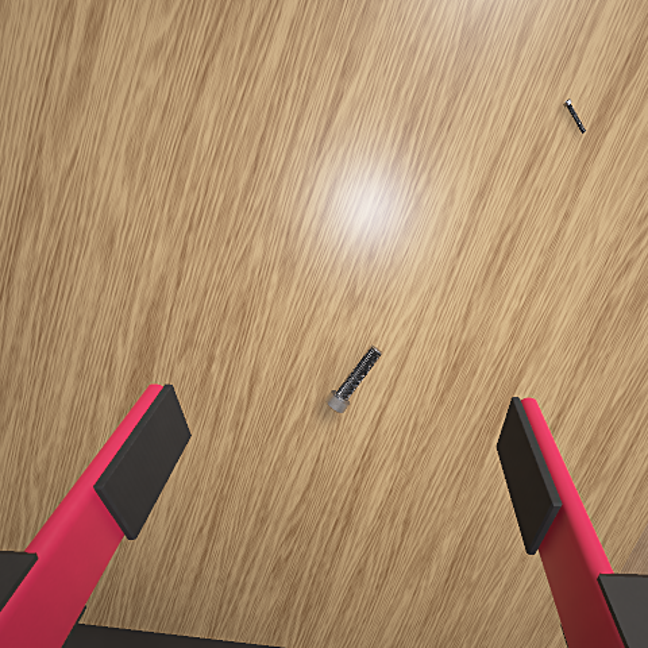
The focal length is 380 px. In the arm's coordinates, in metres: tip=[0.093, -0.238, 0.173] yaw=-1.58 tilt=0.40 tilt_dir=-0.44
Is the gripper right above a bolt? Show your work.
Bolt: pixel (351, 381)
Where the gripper would land: (327, 322)
Gap right in the picture ≈ 0.015 m
Gap up in the picture ≈ -0.037 m
Picture right, in the arm's axes = (cos(yaw), sin(yaw)) = (cos(-1.58), sin(-1.58)) = (-0.009, -1.000)
Picture up, in the arm's axes = (-sin(yaw), cos(yaw)) = (1.000, -0.009)
Move = gap right × picture right + gap up × picture up = 0.015 × (-0.009, -1.000) + (-0.037) × (1.000, -0.009) = (-0.037, -0.015) m
Target = tip + move = (0.093, -0.238) + (-0.037, -0.015) = (0.056, -0.253) m
Length of the move = √((-0.037)² + (-0.015)²) = 0.040 m
Lined up (within 0.02 m)? 0.040 ≥ 0.02, so no
